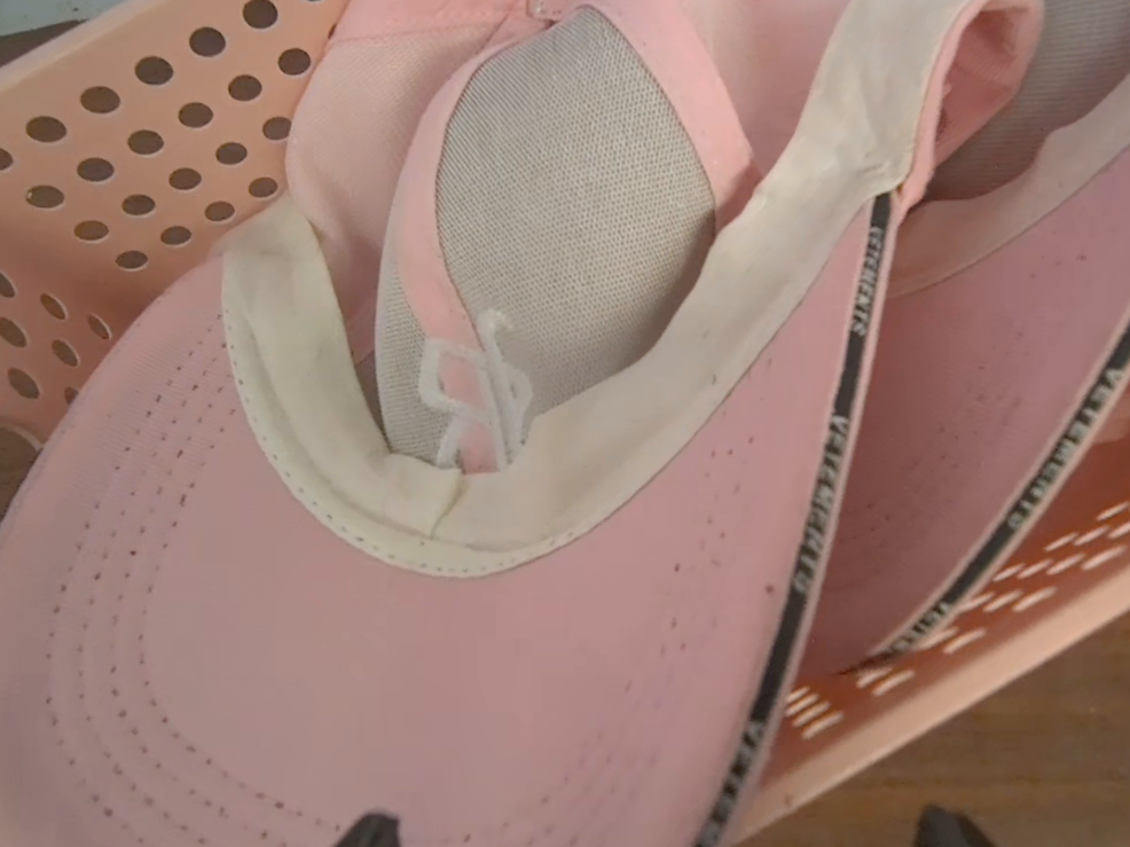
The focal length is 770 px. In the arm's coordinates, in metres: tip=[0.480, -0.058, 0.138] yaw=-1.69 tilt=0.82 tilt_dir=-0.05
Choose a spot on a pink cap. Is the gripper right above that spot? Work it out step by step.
Pink cap: at (448, 601)
Where the gripper would land: (682, 760)
Offset right in the picture ≈ -0.043 m
Offset up in the picture ≈ 0.032 m
Picture right, in the arm's axes = (cos(yaw), sin(yaw)) = (cos(-1.69), sin(-1.69)) = (-0.119, -0.993)
Picture up, in the arm's axes = (-sin(yaw), cos(yaw)) = (0.993, -0.119)
Move = offset right × picture right + offset up × picture up = -0.043 × (-0.119, -0.993) + 0.032 × (0.993, -0.119) = (0.037, 0.039) m
New position = tip + move = (0.480, -0.058) + (0.037, 0.039) = (0.517, -0.019) m
Length of the move = √(0.037² + 0.039²) = 0.054 m
Lined up (within 0.02 m)? 0.054 ≥ 0.02, so no
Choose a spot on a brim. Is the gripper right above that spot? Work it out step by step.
Brim: at (219, 687)
Where the gripper would land: (682, 760)
Offset right in the picture ≈ -0.090 m
Offset up in the picture ≈ 0.017 m
Picture right, in the arm's axes = (cos(yaw), sin(yaw)) = (cos(-1.69), sin(-1.69)) = (-0.119, -0.993)
Picture up, in the arm's axes = (-sin(yaw), cos(yaw)) = (0.993, -0.119)
Move = offset right × picture right + offset up × picture up = -0.090 × (-0.119, -0.993) + 0.017 × (0.993, -0.119) = (0.028, 0.087) m
New position = tip + move = (0.480, -0.058) + (0.028, 0.087) = (0.508, 0.029) m
Length of the move = √(0.028² + 0.087²) = 0.091 m
Lined up (within 0.02 m)? 0.091 ≥ 0.02, so no
